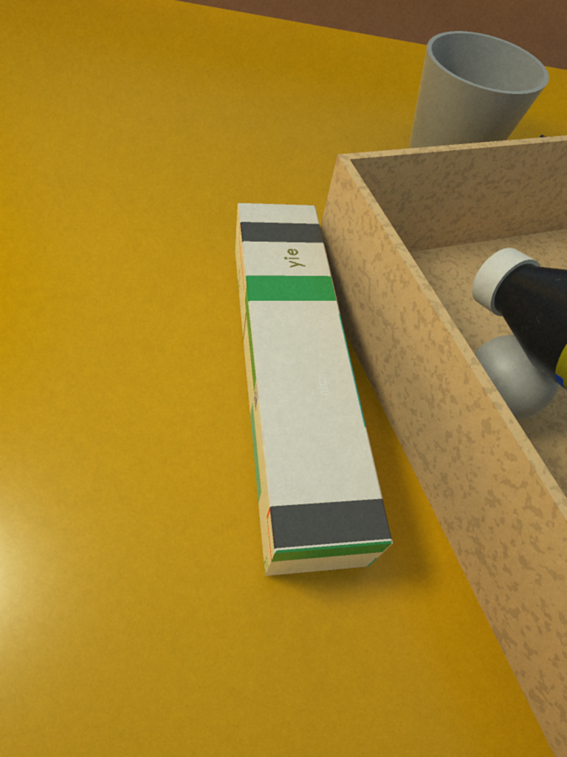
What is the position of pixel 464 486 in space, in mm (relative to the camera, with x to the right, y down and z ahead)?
(74, 44, 210)

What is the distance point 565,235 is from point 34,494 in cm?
37.3

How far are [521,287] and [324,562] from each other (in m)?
0.145

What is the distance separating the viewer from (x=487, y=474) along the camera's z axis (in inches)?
7.65

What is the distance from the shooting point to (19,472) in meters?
0.223

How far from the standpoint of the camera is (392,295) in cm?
23.5

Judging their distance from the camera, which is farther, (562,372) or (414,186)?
(414,186)

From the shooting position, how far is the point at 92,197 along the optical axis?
32.8cm

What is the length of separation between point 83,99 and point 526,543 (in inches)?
16.32

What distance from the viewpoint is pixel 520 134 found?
44.3 centimetres

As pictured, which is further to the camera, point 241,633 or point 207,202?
point 207,202

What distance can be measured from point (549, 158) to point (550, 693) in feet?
0.912

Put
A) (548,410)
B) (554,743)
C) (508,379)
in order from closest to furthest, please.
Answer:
1. (554,743)
2. (508,379)
3. (548,410)

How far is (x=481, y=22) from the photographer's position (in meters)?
0.598

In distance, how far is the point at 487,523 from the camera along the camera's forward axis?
0.658ft

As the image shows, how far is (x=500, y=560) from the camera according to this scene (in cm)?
19.8

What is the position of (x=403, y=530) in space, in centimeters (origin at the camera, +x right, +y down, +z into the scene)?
(5.4, 6.8, 23.1)
